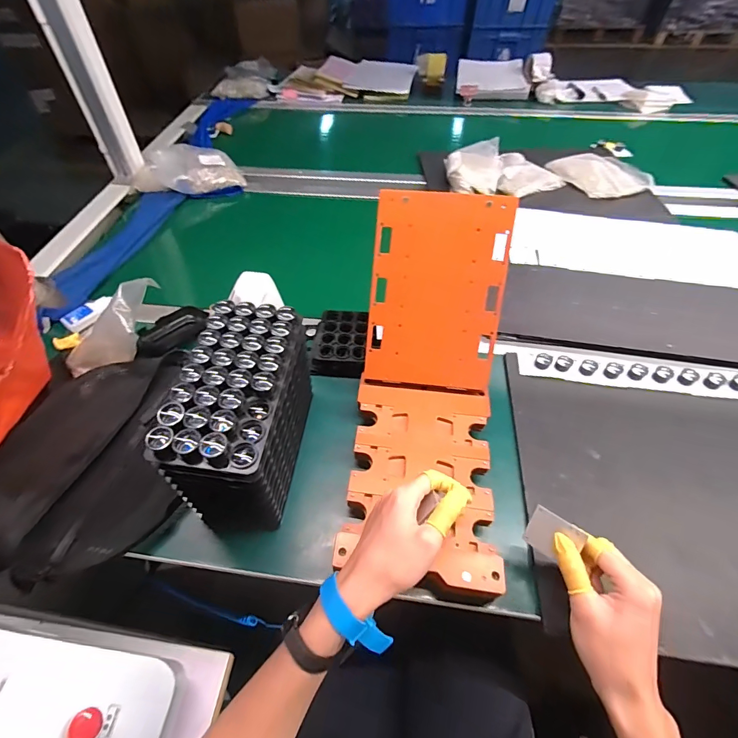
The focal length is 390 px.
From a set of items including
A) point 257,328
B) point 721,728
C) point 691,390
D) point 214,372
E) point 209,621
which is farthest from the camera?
point 209,621

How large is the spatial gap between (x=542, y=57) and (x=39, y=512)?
1708mm

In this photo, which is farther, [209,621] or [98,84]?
[209,621]

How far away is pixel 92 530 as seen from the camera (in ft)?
1.375

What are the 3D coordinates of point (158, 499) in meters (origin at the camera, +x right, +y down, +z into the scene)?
(-0.244, 0.151, 0.433)

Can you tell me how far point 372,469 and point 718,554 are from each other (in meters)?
0.375

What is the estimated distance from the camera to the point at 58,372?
0.549 metres

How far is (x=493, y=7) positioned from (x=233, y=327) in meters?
2.421

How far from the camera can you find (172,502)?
427 mm

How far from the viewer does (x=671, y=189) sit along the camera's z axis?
0.908 metres

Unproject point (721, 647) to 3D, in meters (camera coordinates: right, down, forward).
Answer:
(0.329, 0.263, 0.386)

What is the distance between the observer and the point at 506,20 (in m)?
1.997

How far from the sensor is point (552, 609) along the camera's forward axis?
39.1cm

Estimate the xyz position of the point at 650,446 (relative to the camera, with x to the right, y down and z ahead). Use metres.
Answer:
(0.350, 0.098, 0.513)

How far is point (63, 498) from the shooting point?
0.422 meters

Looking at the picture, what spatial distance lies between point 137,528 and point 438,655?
1.294 ft

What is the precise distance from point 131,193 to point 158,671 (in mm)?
954

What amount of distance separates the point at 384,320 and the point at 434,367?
89 mm

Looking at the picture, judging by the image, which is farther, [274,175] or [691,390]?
[274,175]

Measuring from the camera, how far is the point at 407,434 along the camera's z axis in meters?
0.487

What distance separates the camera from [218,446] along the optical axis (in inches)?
12.69

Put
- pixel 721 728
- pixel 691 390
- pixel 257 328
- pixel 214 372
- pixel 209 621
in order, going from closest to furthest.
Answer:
1. pixel 214 372
2. pixel 257 328
3. pixel 691 390
4. pixel 721 728
5. pixel 209 621

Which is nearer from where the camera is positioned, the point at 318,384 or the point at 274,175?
the point at 318,384
